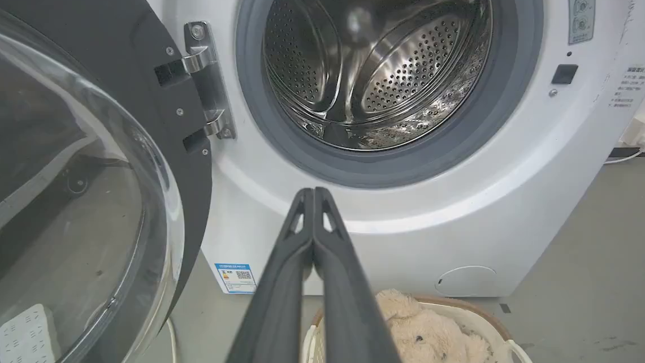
[INFO] the point at x=56, y=181 depth (from camera): 211mm
[INFO] the plush at pixel x=433, y=344 depth (from camera): 382mm
[INFO] the point at x=588, y=90 depth (from camera): 302mm
